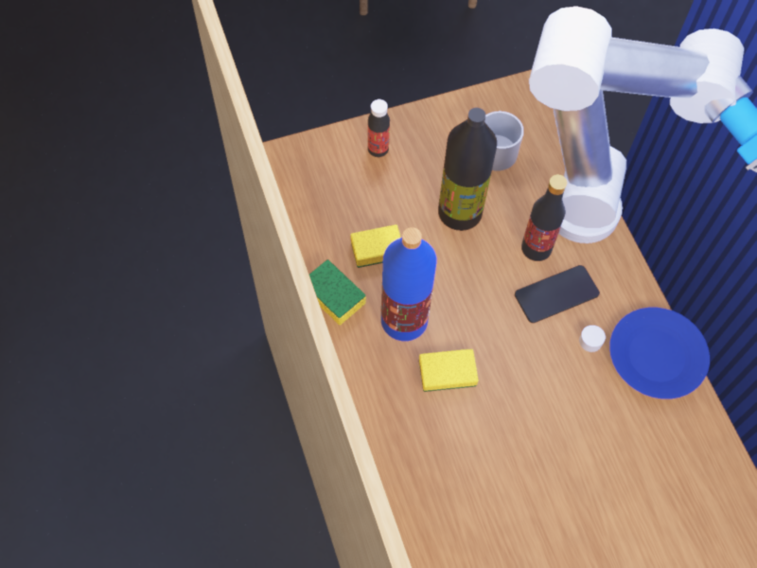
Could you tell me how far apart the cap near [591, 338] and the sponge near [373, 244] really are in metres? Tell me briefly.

Around 0.44 m, point to point.

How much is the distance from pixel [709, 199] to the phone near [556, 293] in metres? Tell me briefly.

approx 0.64 m

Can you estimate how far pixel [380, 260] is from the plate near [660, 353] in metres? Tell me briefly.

It's about 0.54 m.

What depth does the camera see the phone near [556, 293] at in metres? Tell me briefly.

The phone near [556, 293] sits about 1.80 m away.

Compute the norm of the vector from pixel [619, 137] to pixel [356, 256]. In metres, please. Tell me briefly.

Approximately 1.59 m.

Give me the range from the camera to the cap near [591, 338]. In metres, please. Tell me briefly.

1.74 m, roughly.

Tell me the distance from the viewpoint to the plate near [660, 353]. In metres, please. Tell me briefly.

The plate near [660, 353] sits about 1.75 m away.

